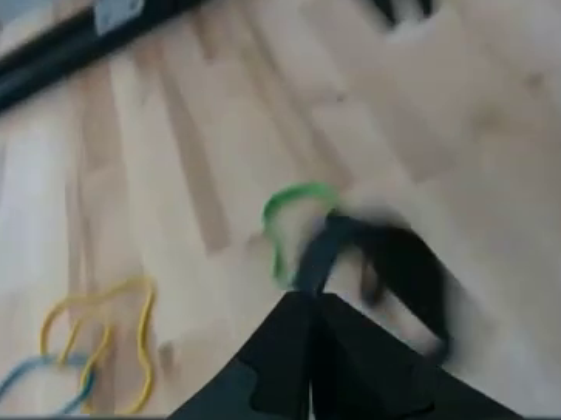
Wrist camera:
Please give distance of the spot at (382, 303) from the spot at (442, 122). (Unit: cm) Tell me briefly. ~12.3 cm
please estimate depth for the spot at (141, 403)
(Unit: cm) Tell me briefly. Depth: 27.1 cm.
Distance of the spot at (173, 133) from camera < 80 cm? yes
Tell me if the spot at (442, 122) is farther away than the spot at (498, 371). yes
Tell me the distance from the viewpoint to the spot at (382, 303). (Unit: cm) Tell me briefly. Approximately 25.7 cm.
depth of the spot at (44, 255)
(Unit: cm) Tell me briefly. I'd estimate 36.5 cm.
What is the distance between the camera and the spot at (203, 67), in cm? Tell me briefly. The spot at (203, 67) sits about 42.6 cm away.
